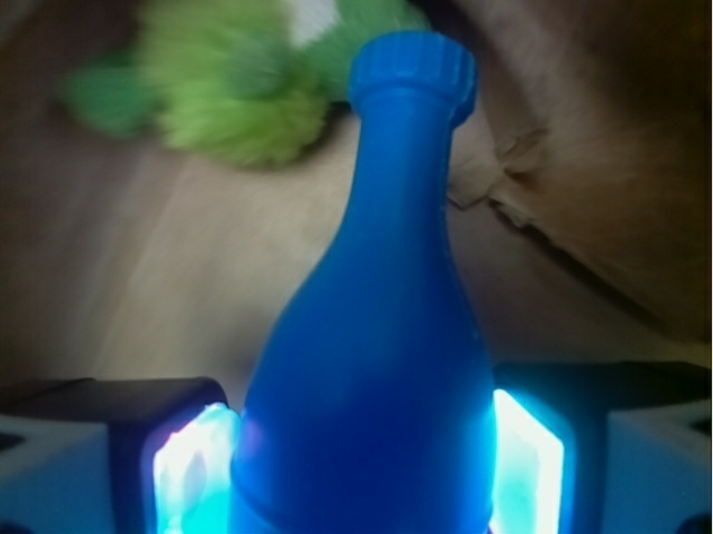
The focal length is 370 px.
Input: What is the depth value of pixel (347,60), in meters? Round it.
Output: about 0.07m
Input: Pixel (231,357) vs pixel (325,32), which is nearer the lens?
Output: pixel (325,32)
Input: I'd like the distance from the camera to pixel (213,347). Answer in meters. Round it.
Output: about 0.10m
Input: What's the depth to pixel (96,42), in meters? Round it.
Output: about 0.09m
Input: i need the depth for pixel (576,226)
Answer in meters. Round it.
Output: about 0.09m
